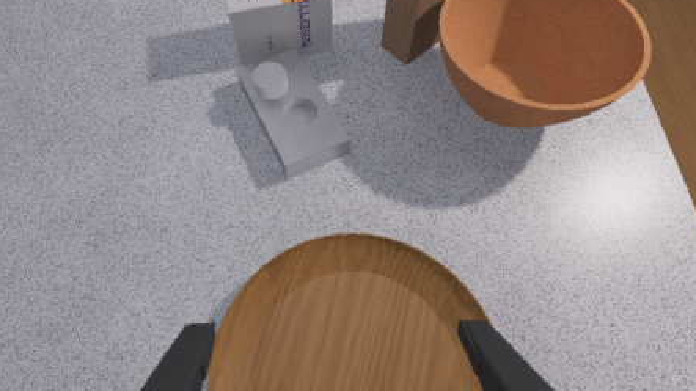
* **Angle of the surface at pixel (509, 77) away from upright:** 90°
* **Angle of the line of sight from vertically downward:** 26°
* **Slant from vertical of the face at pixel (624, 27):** 13°
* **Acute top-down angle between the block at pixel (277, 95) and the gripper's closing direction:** 66°
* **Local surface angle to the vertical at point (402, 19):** 0°
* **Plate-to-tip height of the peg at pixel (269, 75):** 1.4 centimeters
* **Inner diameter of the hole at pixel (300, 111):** 2.8 centimeters
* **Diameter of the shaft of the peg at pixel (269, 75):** 2.8 centimeters
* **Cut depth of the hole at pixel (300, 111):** 0.8 centimeters
